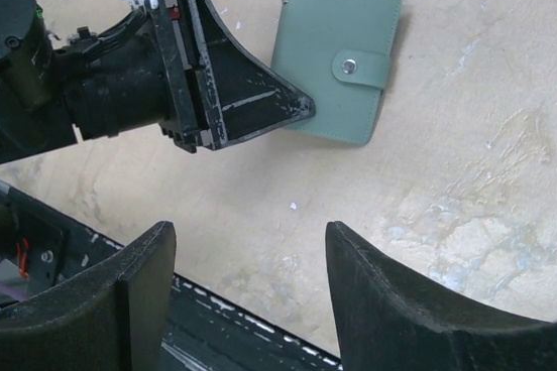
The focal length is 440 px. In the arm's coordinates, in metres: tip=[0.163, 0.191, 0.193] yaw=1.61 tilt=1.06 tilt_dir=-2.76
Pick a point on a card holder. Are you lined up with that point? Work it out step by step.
Card holder: pixel (339, 17)
Going straight down, the gripper lands at: (388, 222)
Gap right in the image ~ -0.022 m
Gap up in the image ~ 0.142 m
Image right, in the arm's axes = (cos(yaw), sin(yaw)) = (cos(1.61), sin(1.61)) = (-0.039, 0.999)
Image up, in the arm's axes = (-sin(yaw), cos(yaw)) = (-0.999, -0.039)
Move = gap right * image right + gap up * image up = -0.022 * (-0.039, 0.999) + 0.142 * (-0.999, -0.039) = (-0.141, -0.028) m
New position = tip + move = (0.163, 0.191) + (-0.141, -0.028) = (0.022, 0.163) m
Distance to move = sqrt((-0.141)**2 + (-0.028)**2) = 0.144 m
Lined up (within 0.02 m)? 0.144 >= 0.02, so no
